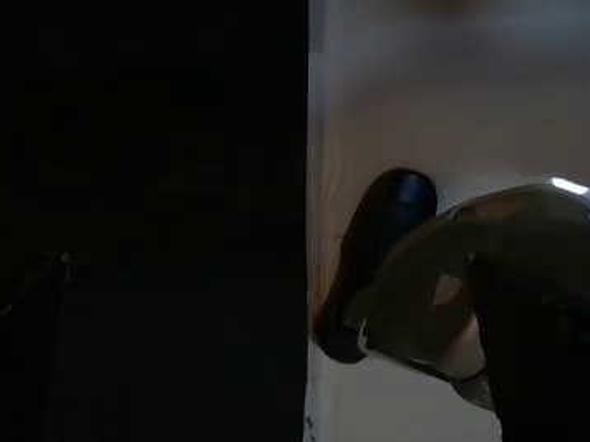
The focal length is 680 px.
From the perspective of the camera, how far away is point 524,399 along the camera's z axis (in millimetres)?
94

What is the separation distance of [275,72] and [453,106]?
0.158m

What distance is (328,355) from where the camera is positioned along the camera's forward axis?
25.81 inches

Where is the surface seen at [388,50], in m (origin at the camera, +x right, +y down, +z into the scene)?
(0.080, -0.148, 0.595)

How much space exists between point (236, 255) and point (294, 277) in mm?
58

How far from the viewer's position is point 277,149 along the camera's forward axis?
61.3 cm

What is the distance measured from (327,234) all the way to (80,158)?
23.9cm

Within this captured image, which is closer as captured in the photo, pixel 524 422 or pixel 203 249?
pixel 524 422

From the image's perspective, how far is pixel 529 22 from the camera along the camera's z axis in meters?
0.589

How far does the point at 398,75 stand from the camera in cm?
59.9

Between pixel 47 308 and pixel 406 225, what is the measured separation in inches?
20.75

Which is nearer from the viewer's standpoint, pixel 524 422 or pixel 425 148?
pixel 524 422

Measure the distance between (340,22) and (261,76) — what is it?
0.272 ft

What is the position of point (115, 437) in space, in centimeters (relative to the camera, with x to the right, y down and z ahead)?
(-18.2, 21.9, 67.1)

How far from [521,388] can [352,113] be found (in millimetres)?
525

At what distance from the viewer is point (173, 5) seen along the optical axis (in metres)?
0.584

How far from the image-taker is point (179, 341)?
2.129ft

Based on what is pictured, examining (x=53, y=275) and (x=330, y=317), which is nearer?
(x=53, y=275)

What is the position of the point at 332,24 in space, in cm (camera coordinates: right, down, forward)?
(3.2, -17.1, 59.0)

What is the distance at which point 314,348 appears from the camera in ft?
2.149

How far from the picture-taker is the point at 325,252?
632mm
